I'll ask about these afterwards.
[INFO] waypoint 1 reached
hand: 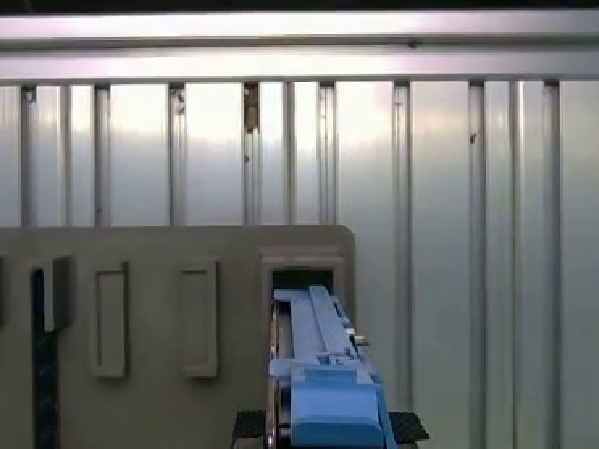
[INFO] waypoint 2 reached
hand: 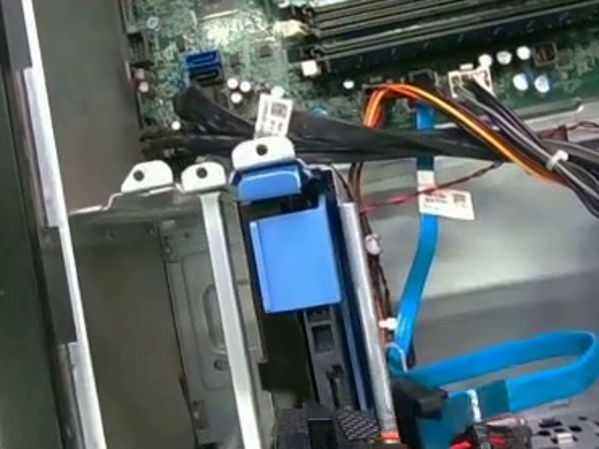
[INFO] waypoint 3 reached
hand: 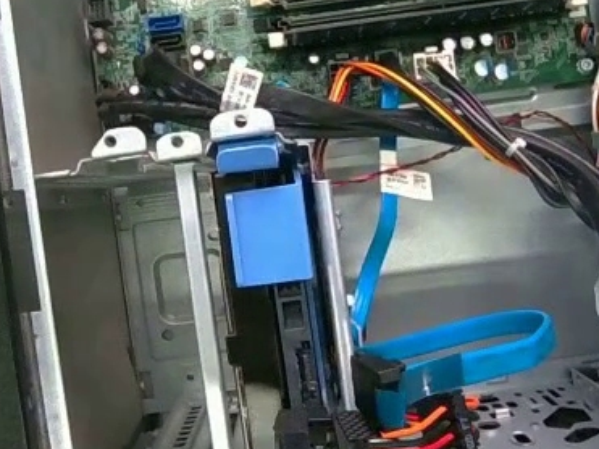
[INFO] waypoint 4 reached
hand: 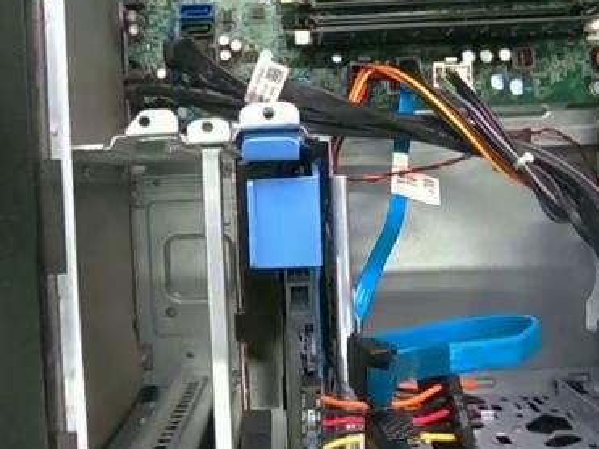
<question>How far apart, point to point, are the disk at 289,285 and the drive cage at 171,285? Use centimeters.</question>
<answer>Approximately 16 centimetres.</answer>
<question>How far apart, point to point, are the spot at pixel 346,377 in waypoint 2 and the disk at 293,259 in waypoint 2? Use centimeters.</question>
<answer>Approximately 4 centimetres.</answer>
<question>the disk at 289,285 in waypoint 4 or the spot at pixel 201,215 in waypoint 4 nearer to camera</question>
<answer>The disk at 289,285 in waypoint 4.</answer>
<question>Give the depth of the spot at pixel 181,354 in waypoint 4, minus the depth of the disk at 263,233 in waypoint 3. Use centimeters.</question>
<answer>17 centimetres.</answer>
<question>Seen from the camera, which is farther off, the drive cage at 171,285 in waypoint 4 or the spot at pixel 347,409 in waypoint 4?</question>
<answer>The drive cage at 171,285 in waypoint 4.</answer>
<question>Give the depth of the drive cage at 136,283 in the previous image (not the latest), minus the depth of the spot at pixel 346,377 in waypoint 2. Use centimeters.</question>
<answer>15 centimetres.</answer>
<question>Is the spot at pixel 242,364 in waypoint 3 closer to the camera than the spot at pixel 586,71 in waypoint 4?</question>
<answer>Yes.</answer>
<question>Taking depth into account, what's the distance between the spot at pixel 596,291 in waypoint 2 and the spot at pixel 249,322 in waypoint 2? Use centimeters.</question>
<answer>Approximately 21 centimetres.</answer>
